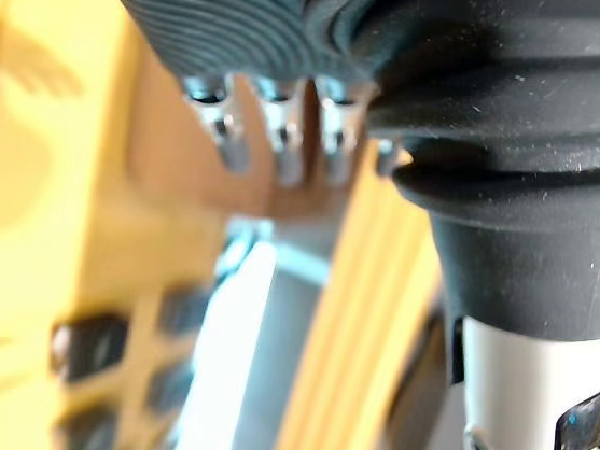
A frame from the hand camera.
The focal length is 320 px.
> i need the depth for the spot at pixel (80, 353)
roughly 51.8 centimetres
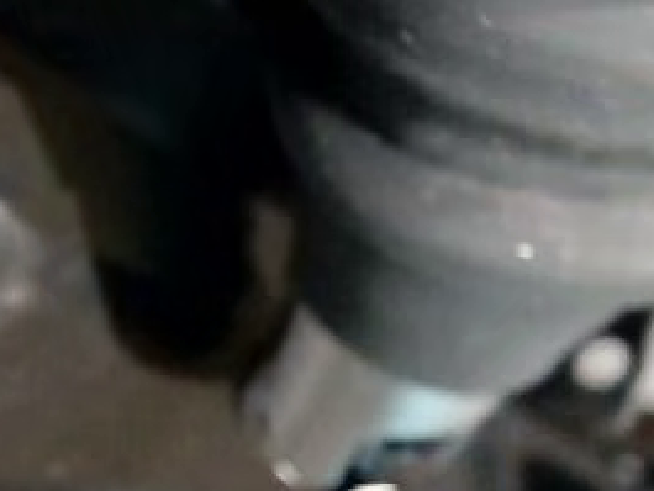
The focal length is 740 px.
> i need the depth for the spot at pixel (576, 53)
roughly 6.1 centimetres
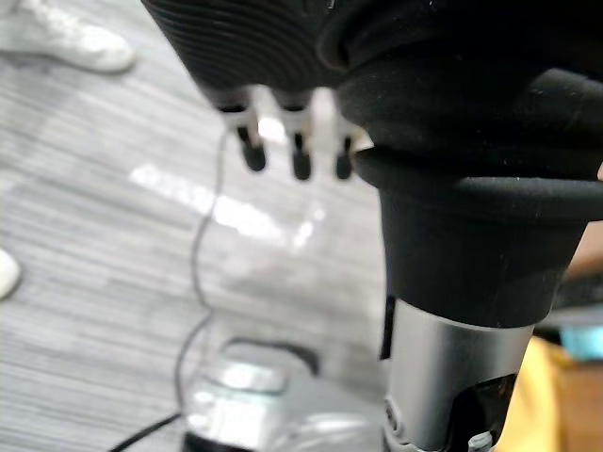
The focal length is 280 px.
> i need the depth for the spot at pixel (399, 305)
roughly 7.2 centimetres
